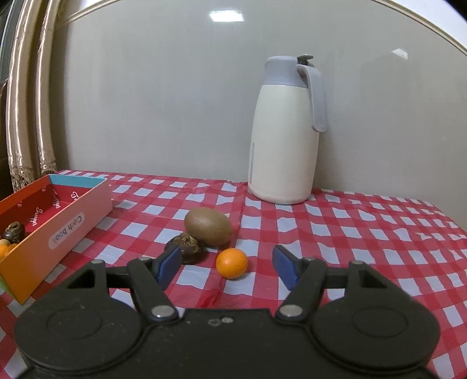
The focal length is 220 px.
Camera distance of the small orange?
Roughly 20.8 cm
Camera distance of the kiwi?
Roughly 24.7 cm
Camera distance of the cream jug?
Roughly 34.1 cm
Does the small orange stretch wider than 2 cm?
Yes
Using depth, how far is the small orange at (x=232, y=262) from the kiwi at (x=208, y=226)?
Roughly 5.7 cm
